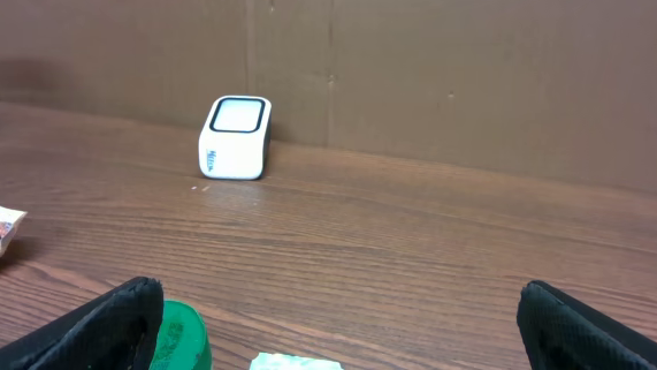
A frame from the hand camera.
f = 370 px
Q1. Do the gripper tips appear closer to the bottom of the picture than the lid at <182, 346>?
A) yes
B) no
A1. B

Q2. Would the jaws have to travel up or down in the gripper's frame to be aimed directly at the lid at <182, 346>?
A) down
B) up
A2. A

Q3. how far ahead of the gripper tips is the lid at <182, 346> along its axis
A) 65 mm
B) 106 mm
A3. A

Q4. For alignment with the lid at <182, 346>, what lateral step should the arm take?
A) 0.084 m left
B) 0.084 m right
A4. A

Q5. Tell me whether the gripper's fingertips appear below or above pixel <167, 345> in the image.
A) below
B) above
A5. B

